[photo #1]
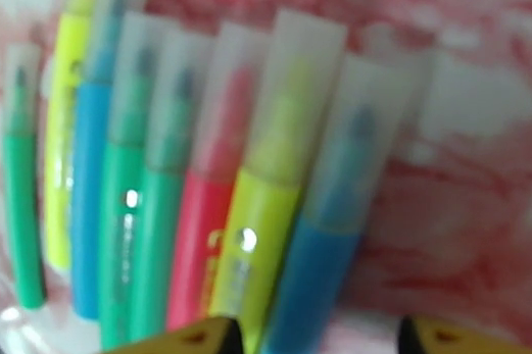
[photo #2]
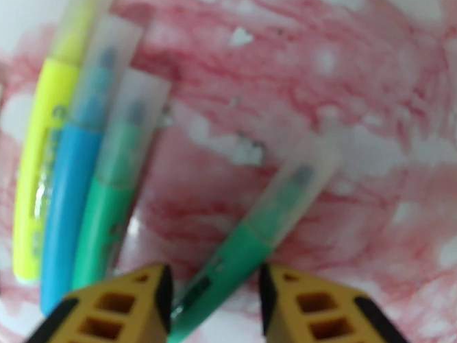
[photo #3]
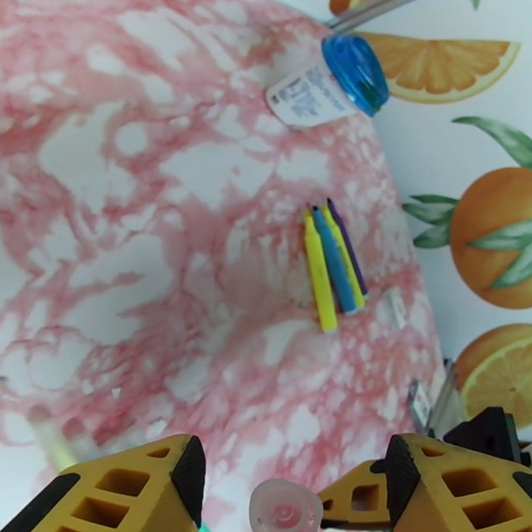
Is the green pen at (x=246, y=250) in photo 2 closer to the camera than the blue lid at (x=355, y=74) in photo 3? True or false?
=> True.
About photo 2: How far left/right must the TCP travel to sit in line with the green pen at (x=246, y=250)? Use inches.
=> Right 0.3 in.
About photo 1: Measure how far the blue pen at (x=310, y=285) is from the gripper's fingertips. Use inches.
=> 0.6 in.
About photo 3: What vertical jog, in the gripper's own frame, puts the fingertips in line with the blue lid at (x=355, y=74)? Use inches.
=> Up 4.1 in.
